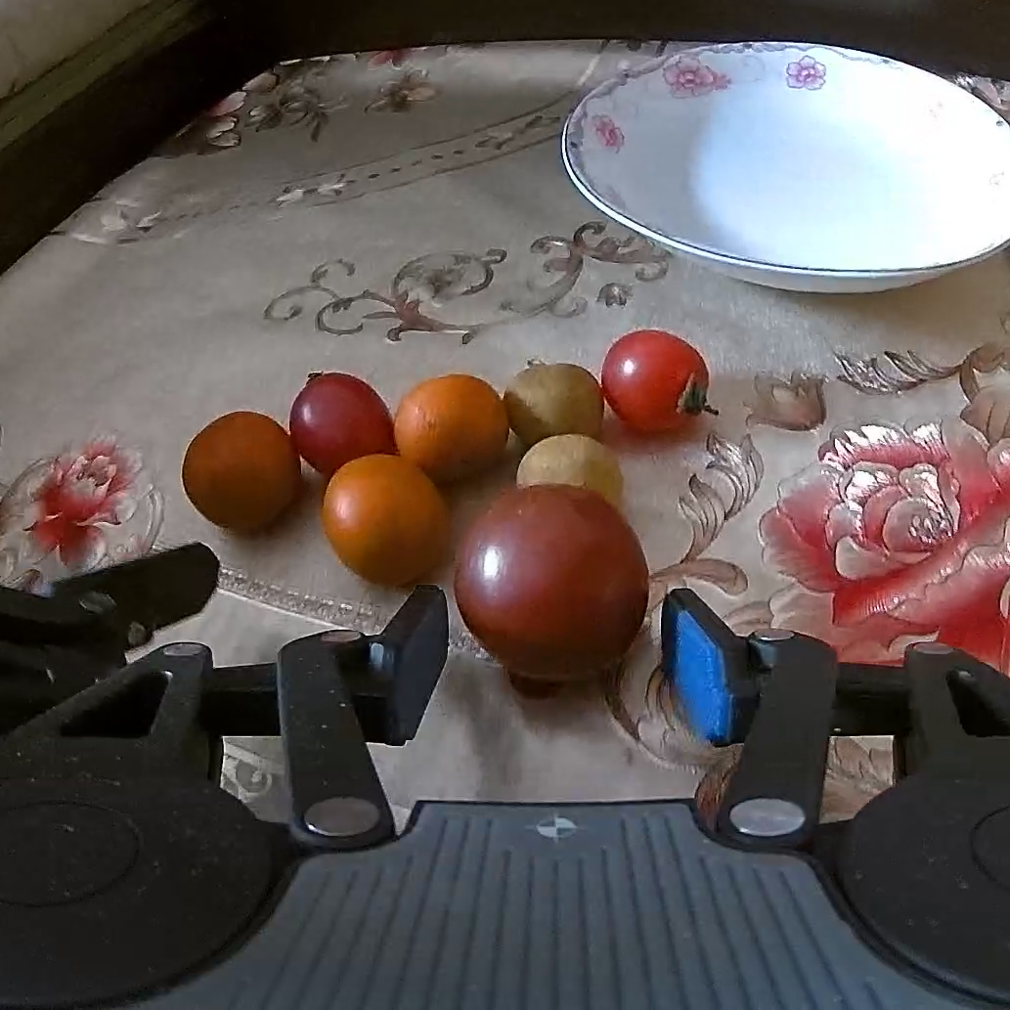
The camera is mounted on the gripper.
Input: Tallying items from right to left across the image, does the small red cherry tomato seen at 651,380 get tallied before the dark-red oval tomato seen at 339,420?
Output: yes
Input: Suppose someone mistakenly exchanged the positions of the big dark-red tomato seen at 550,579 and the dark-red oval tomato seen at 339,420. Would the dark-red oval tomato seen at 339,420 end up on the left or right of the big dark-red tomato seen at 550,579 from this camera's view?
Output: right
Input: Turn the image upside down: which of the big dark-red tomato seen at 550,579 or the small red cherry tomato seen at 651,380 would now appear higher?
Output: the big dark-red tomato
